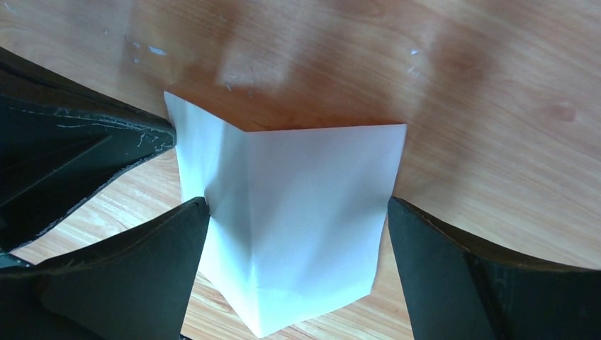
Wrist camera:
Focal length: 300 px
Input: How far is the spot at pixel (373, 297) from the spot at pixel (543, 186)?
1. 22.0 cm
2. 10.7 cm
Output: 2
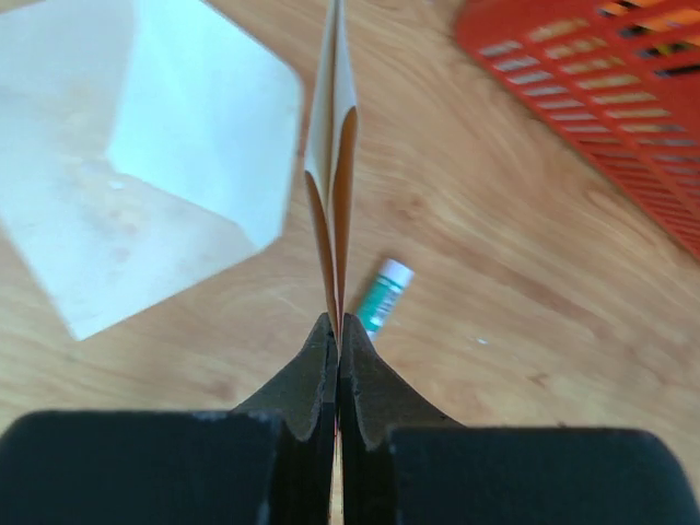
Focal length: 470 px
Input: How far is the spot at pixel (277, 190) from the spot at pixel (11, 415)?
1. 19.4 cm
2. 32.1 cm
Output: 1
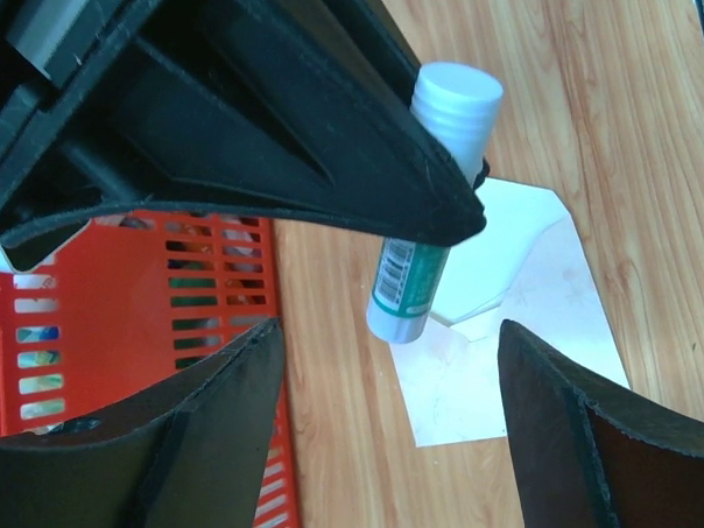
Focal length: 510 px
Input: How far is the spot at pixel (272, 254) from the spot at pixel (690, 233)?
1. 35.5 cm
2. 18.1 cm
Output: 1
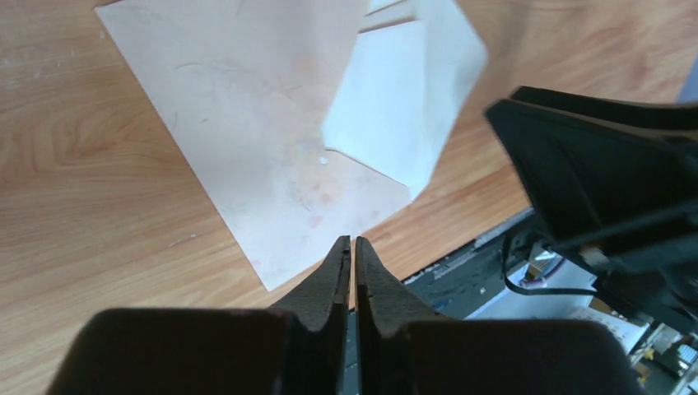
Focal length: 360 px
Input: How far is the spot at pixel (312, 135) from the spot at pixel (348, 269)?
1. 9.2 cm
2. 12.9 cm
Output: 1
